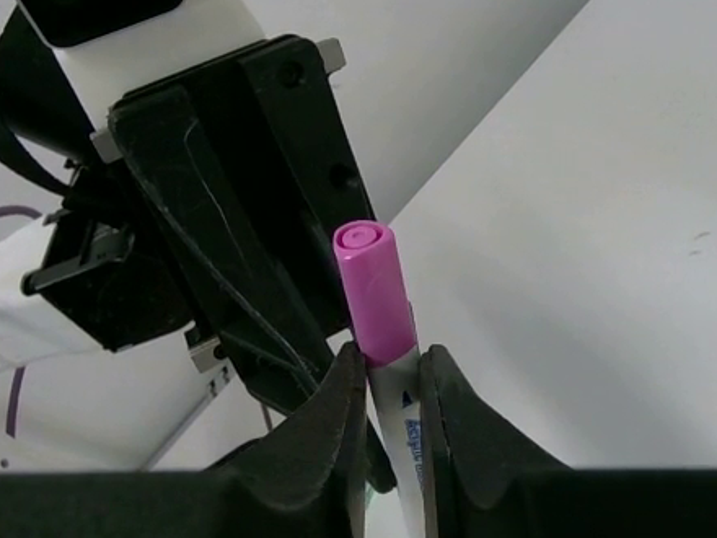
| further back: pixel (232, 229) or pixel (339, 488) | Pixel (232, 229) |
| true distance pixel (706, 273) to pixel (25, 175) | 18 in |
| distance camera to pixel (628, 351) | 20 in |
| pixel (584, 127) range from camera | 26 in |
